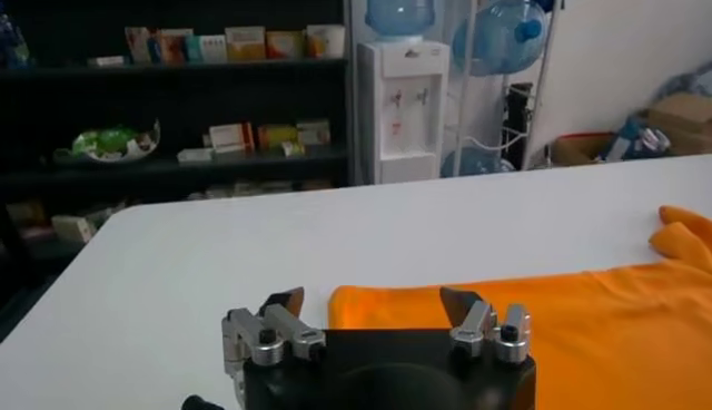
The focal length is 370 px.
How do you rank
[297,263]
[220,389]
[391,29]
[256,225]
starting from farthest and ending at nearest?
1. [391,29]
2. [256,225]
3. [297,263]
4. [220,389]

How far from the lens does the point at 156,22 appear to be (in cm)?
144.9

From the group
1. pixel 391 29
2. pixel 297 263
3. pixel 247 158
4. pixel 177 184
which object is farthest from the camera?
pixel 177 184

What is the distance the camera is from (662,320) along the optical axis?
293 millimetres

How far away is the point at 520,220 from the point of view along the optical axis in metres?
0.430

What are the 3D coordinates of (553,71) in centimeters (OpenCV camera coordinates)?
(100.8, -70.6, 188.1)

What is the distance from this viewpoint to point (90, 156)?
4.566ft

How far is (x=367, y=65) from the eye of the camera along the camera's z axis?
4.551ft

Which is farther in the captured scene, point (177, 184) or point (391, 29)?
point (177, 184)

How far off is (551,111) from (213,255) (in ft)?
6.871

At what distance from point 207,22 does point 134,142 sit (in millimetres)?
564

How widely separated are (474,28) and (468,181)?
113.1 centimetres

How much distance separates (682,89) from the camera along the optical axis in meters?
2.038

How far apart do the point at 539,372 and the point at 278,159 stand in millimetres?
1386

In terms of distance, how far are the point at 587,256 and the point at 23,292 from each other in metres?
1.939

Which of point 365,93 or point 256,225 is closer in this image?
point 256,225

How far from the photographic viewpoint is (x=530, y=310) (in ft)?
1.004

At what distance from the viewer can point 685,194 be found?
474 mm

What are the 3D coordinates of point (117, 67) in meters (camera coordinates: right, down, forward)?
(-0.884, -0.513, 1.321)

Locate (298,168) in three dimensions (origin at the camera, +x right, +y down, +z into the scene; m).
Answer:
(-0.296, -0.193, 1.786)

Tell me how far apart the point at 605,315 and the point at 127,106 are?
5.981 feet

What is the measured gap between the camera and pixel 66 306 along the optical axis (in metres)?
0.325

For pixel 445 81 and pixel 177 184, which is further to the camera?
pixel 177 184
